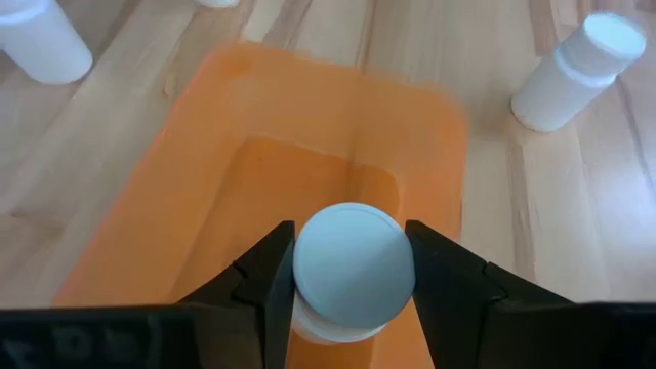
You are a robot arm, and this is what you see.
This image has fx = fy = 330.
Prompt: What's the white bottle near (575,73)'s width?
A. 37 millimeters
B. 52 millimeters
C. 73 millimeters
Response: A

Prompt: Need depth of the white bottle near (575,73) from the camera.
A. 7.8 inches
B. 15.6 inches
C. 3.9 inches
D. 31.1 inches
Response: A

